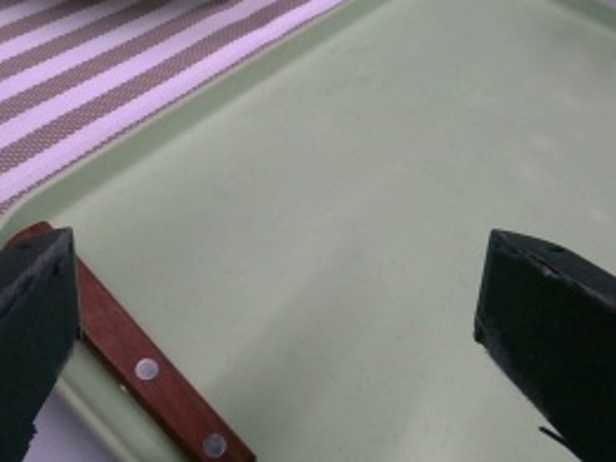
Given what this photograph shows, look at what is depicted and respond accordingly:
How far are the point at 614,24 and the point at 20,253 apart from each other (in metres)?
0.385

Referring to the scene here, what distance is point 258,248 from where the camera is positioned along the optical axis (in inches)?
7.28

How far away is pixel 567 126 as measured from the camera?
0.276 metres

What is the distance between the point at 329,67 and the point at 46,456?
8.18 inches

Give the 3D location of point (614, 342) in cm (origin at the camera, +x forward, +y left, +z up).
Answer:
(7.5, -4.0, -1.5)

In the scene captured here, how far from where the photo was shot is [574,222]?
23.4 centimetres

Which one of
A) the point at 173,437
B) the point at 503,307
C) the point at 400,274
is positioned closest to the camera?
the point at 503,307

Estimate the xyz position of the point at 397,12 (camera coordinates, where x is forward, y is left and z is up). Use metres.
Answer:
(0.306, -0.051, 0.127)

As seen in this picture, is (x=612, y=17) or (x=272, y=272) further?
(x=612, y=17)

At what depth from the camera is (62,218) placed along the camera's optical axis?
0.555 feet

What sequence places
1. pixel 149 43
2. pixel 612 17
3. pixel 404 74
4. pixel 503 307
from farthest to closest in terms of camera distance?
pixel 612 17, pixel 404 74, pixel 149 43, pixel 503 307

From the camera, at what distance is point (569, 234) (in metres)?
0.229

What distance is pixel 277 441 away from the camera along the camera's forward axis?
149 millimetres

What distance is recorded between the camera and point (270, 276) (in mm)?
180

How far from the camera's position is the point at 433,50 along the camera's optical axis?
0.291 meters

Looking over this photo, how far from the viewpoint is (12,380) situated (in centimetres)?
6.6

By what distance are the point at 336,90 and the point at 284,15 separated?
0.214ft

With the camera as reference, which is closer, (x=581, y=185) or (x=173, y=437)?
(x=173, y=437)

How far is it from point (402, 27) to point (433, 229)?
0.144m

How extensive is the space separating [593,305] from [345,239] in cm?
12.3

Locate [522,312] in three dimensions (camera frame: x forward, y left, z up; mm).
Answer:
(91, -35, -13)

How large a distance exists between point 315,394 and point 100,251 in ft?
0.279

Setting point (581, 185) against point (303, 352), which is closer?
point (303, 352)
